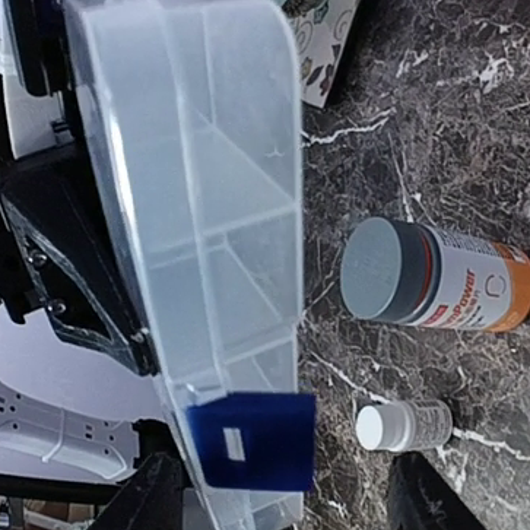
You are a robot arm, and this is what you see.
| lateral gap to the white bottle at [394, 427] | 6.7 centimeters right. |
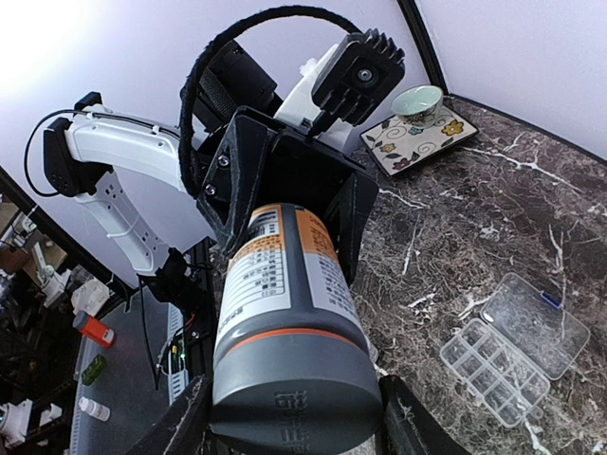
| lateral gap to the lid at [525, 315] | 27.3 centimeters right. |
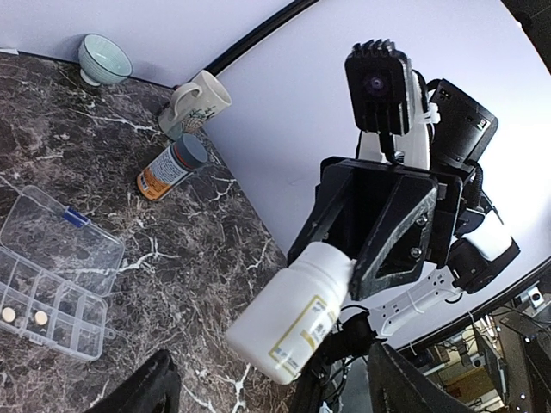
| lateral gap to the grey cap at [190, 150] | 10.9 centimeters left. |
